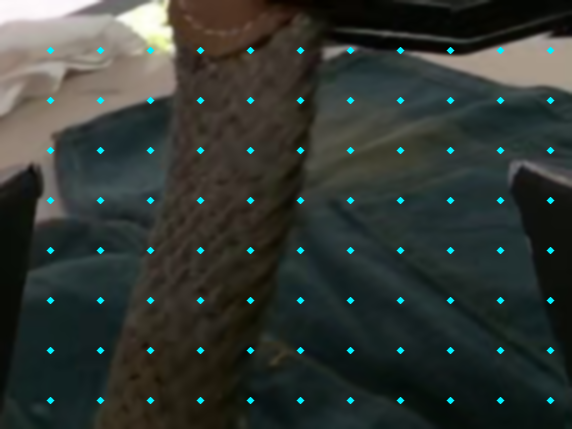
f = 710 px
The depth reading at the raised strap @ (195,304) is 0.098 meters.
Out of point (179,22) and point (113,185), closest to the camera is point (179,22).
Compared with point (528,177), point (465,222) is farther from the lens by 0.223 meters.
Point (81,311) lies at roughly 0.274 meters from the camera.
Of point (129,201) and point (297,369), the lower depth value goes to point (297,369).
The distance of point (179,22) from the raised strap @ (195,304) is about 0.047 meters.
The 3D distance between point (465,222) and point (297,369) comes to 0.117 meters.
